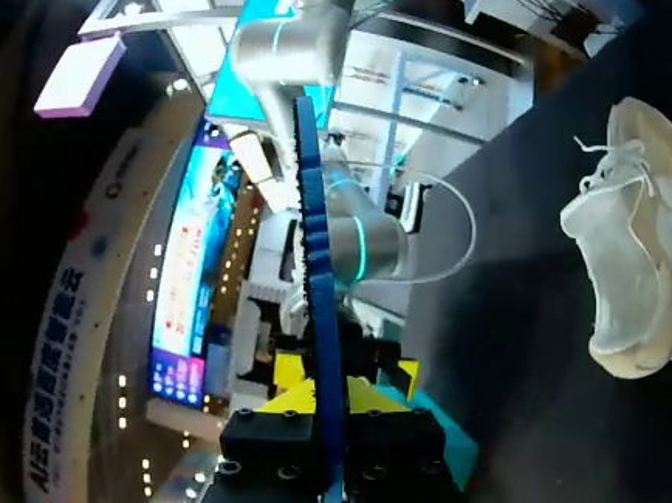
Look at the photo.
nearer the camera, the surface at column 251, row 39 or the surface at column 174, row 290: The surface at column 251, row 39.
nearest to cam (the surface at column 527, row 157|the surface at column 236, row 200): The surface at column 527, row 157.
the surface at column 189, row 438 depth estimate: 583.3 cm.
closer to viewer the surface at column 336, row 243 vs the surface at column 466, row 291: The surface at column 336, row 243.
